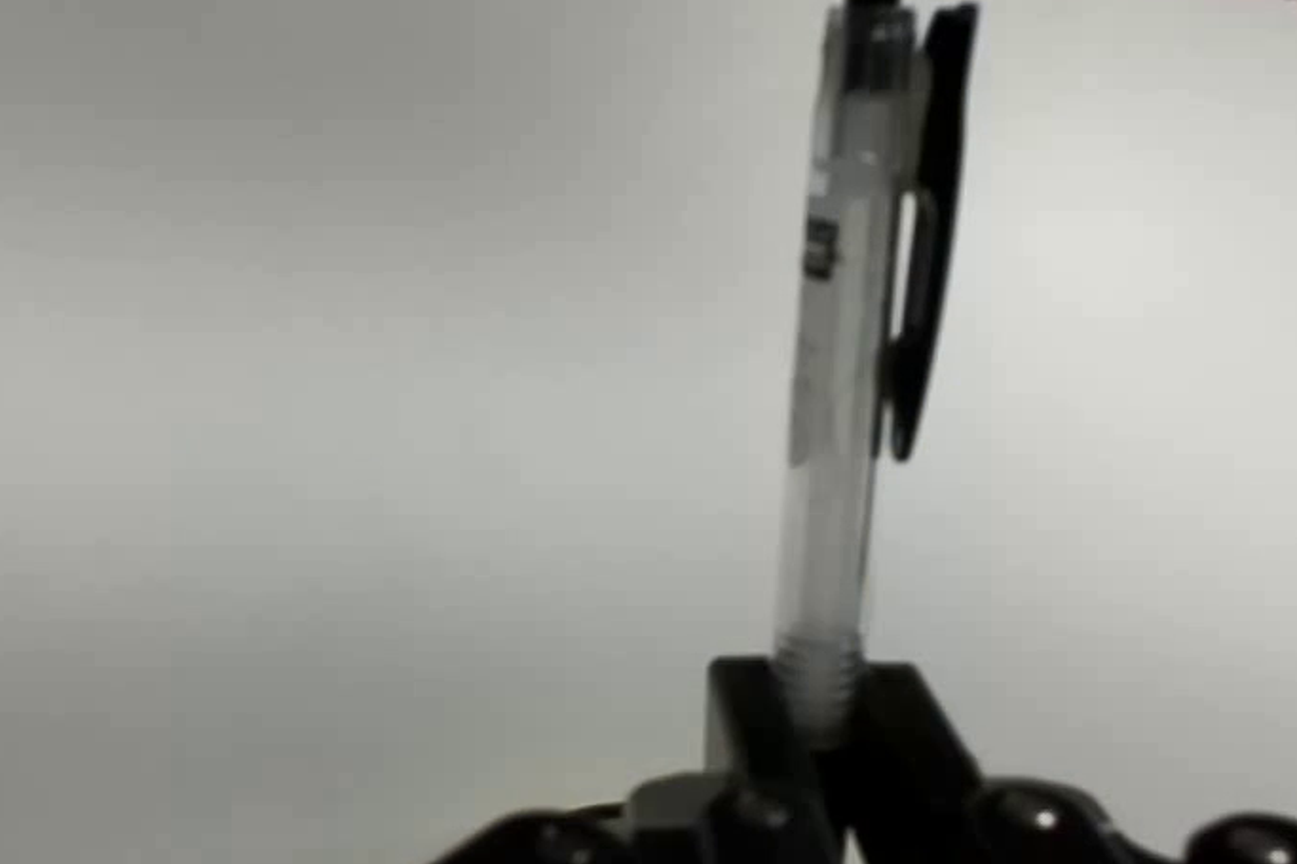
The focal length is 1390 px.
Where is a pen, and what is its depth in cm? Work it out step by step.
Pixel: (891, 90)
Edge pixels: (825, 747), (900, 7)
Apparent span = sqrt((900 - 825)**2 + (747 - 7)**2) = 744 px
Physical span ~ 8.1 cm
Distance from the camera = focal length * physical span / apparent span = 1390 * 8.1 / 744 = 15.1 cm
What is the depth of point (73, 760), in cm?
31.6
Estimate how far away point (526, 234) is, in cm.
35.1
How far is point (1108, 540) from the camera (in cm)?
37.2
